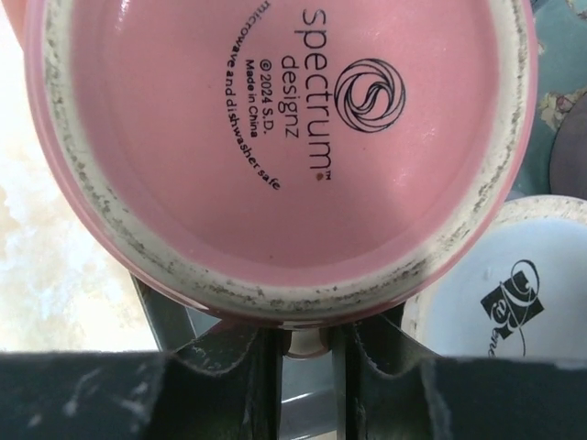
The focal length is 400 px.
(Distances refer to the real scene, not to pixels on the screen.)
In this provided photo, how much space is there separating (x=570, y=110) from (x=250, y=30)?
17.1 cm

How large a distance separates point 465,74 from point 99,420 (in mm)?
83

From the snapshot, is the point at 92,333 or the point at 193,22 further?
the point at 92,333

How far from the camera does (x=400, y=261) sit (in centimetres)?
8.3

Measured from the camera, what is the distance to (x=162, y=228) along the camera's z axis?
8.1 cm

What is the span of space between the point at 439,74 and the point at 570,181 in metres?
0.127

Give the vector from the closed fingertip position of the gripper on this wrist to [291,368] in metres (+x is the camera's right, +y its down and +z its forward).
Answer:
(-0.008, 0.052, 0.048)

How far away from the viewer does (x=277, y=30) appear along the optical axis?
0.076 meters

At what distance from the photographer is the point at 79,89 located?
7.5cm

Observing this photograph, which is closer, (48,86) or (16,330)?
(48,86)

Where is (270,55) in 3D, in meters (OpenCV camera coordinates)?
(-0.004, -0.032, 0.077)

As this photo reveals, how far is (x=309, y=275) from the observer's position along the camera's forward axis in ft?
0.275

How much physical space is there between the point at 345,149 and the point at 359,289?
29 mm

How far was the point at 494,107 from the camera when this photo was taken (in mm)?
80

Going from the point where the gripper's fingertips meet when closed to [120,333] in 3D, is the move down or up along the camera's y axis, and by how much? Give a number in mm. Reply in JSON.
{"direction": "down", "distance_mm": 34}

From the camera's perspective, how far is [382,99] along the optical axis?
7.9 centimetres

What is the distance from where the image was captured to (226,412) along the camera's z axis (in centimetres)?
5.2

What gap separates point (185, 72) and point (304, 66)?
2.3 cm

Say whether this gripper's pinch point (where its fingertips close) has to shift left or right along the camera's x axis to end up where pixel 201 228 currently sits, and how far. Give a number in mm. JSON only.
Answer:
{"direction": "left", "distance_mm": 25}

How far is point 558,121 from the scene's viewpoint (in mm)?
178

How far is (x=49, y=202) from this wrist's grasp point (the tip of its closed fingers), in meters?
0.132

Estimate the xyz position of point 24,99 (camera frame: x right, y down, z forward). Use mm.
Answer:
(-123, -55, 189)

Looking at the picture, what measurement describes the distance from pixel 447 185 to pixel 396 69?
2.6 centimetres

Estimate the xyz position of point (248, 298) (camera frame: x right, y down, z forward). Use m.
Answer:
(-0.009, 0.016, 0.083)
